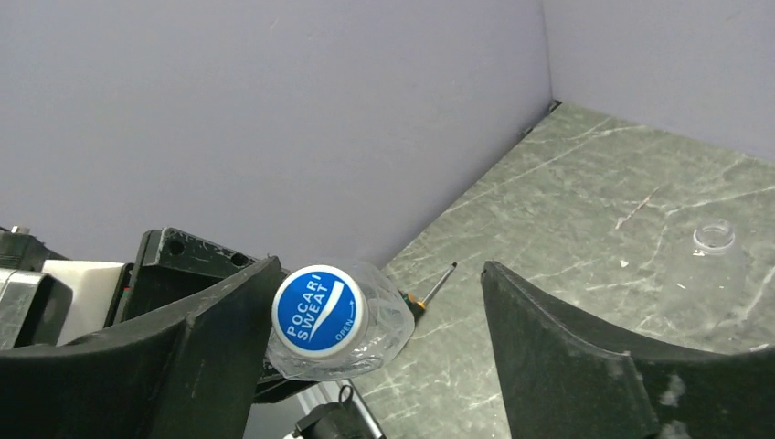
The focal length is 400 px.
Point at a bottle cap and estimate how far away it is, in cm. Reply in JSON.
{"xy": [318, 306], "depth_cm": 12.2}
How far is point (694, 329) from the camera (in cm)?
50.6
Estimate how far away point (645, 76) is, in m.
0.674
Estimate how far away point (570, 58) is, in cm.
77.8
